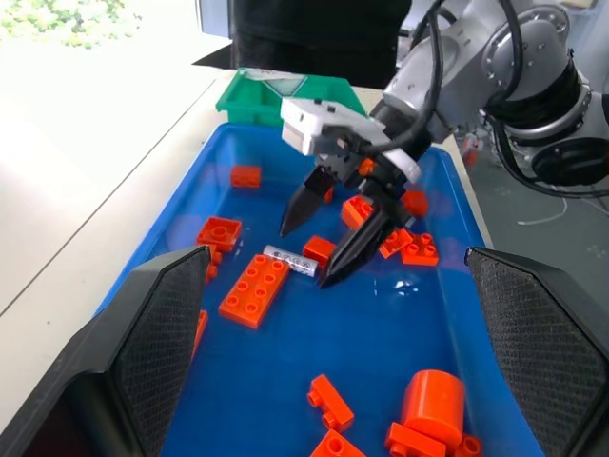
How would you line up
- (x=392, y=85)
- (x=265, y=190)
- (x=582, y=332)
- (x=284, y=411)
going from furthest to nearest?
(x=265, y=190) > (x=392, y=85) > (x=284, y=411) > (x=582, y=332)

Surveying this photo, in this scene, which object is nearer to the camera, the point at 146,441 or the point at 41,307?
the point at 146,441

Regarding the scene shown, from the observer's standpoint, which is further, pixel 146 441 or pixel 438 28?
pixel 438 28

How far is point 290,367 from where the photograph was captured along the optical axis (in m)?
0.24

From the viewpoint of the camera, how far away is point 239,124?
38.1 cm

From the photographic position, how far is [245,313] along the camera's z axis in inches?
10.18

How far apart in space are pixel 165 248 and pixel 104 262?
0.298ft

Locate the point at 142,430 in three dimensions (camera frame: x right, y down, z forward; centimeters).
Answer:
(-2.8, 3.4, 6.3)

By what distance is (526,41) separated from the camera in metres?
0.23

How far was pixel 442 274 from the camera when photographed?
29.8 centimetres

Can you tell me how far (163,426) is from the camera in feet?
0.23

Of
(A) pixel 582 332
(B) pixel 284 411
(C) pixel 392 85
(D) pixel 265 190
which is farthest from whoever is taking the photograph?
(D) pixel 265 190

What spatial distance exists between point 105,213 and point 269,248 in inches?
6.67

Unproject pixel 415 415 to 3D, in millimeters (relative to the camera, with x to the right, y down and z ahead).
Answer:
(59, 99, 198)

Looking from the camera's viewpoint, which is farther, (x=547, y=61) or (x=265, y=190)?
(x=265, y=190)

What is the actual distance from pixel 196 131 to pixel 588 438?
497mm

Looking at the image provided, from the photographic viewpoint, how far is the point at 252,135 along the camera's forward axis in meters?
0.38

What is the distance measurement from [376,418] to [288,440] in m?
0.05

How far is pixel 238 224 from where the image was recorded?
32.1 centimetres

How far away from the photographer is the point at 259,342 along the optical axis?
0.25 m

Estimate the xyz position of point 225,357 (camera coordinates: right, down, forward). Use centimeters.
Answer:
(-5.2, 8.3, 24.2)

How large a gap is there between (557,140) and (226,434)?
315 mm

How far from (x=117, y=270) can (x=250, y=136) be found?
7.09 inches
